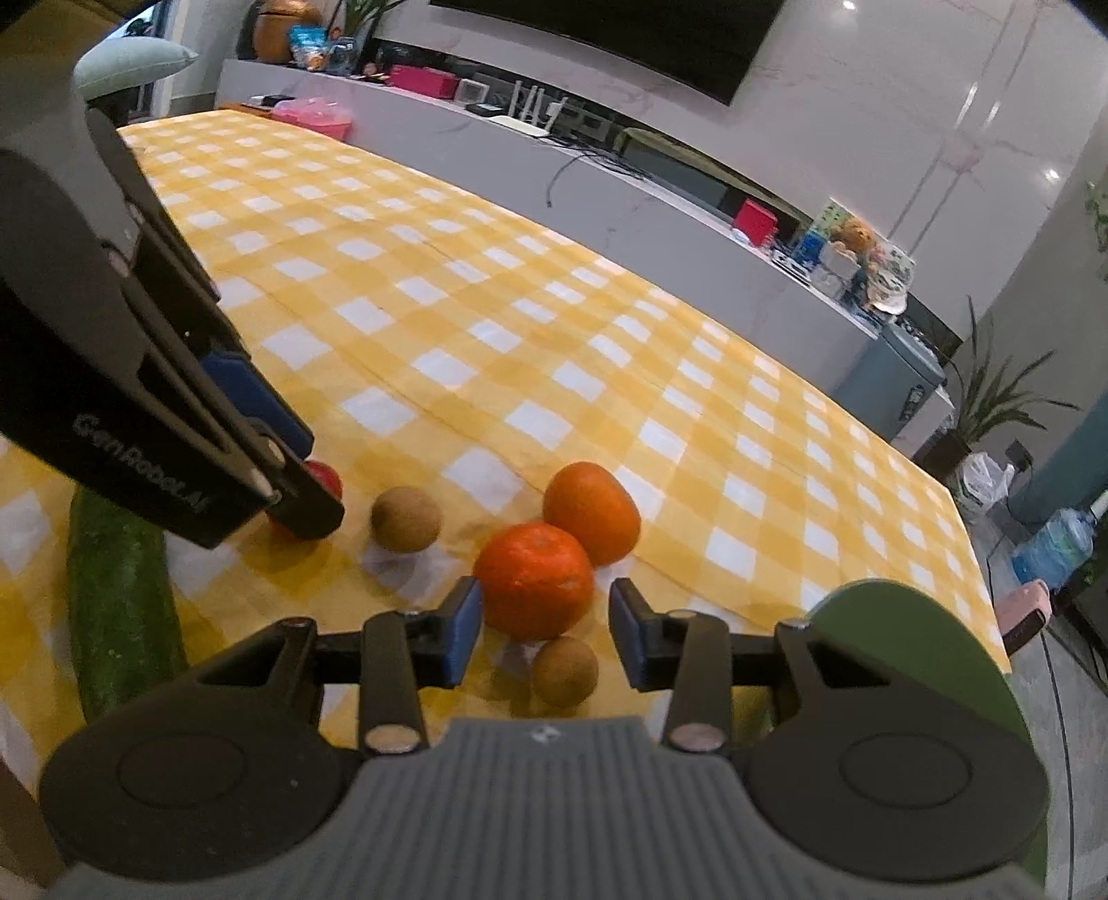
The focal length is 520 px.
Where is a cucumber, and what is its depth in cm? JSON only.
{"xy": [124, 629], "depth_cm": 9.9}
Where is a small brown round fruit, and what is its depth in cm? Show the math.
Position in the image: (406, 520)
Opposite edges: (370, 519), (441, 519)
Apparent span = 441 - 370 = 71 px
True span ~ 2.6 cm
Distance = focal length * true span / apparent span = 520 * 2.6 / 71 = 19.0 cm
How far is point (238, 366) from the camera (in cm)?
13.7
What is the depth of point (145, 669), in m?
0.098
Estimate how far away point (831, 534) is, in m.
0.315
